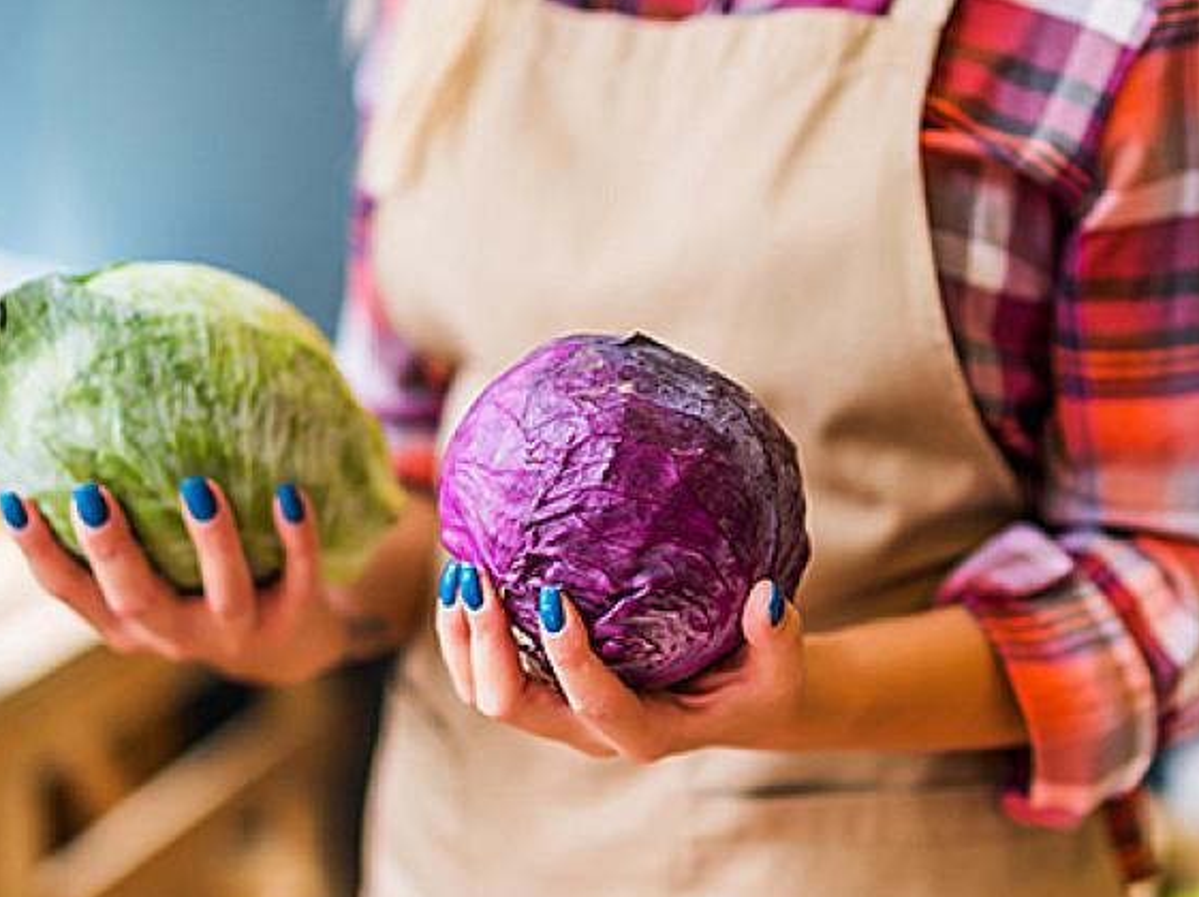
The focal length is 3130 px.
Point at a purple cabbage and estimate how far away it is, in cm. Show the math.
Location: (627, 502)
Opposite edges: (464, 417), (793, 592)
Size in pixels = √((793 − 464)² + (592 − 417)²) = 373 px
Real size ≈ 15.6 cm
Distance = focal length × real size ÷ size in pixels = 3130 × 15.6 ÷ 373 = 130.9 cm
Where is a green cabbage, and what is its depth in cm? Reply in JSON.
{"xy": [157, 408], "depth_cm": 140.6}
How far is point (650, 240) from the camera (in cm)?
148.4
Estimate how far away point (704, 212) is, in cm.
147.9
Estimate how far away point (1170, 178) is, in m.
1.441
